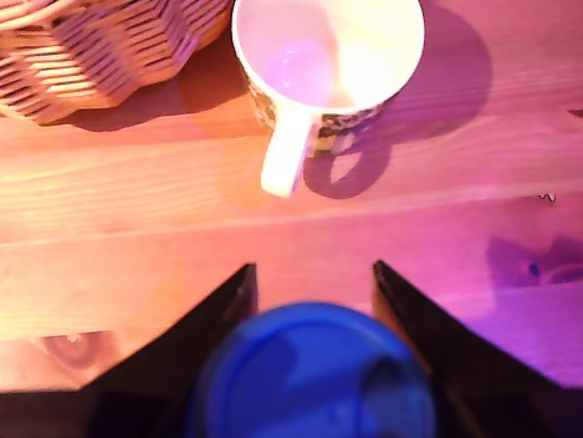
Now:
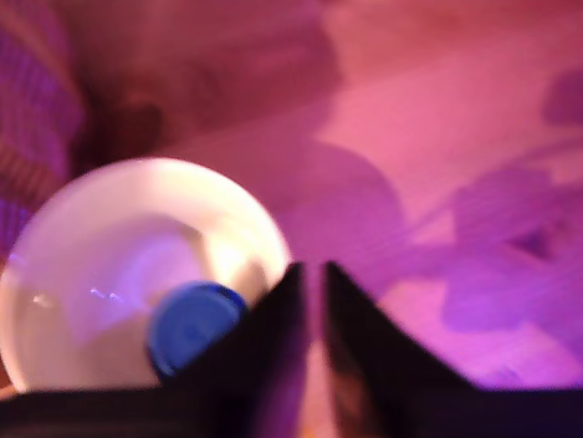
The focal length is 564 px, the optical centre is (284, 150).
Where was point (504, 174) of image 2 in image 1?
[579, 62]
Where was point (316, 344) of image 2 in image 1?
[407, 144]
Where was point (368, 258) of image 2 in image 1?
[459, 96]
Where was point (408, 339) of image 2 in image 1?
on the gripper
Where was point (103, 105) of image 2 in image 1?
out of view
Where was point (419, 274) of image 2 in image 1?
[496, 116]
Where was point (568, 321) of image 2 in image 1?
out of view
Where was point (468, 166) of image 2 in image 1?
[552, 50]
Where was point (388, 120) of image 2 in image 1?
[496, 2]
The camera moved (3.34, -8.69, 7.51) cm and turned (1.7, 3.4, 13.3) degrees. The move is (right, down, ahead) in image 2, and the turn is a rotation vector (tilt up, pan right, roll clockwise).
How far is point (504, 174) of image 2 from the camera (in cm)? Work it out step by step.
In image 1: (579, 62)
Lens distortion: small
Corrected for the turn = (579, 62) rotated by (-1.7, -3.4, -13.3) degrees = (511, 22)
Disparity in y = 22 − 174 = -152 px
Pixels from centre = 22 − 150 = -128 px
Depth = (focal length × move down − pixels from centre × move ahead) / disparity = (564 × (-8.69) − (-128) × 7.51) / (-152) = (-4901.16 − (-961.28)) / (-152) = -3939.88 / (-152) = 25.9 cm
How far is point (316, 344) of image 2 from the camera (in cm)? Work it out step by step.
In image 1: (407, 144)
Lens distortion: small
Corrected for the turn = (407, 144) rotated by (-1.7, -3.4, -13.3) degrees = (370, 137)
Disparity in y = 137 − 344 = -207 px
Pixels from centre = 137 − 150 = -13 px
Depth = (focal length × move down − pixels from centre × move ahead) / disparity = (564 × (-8.69) − (-13) × 7.51) / (-207) = (-4901.16 − (-97.63)) / (-207) = -4803.53 / (-207) = 23.2 cm
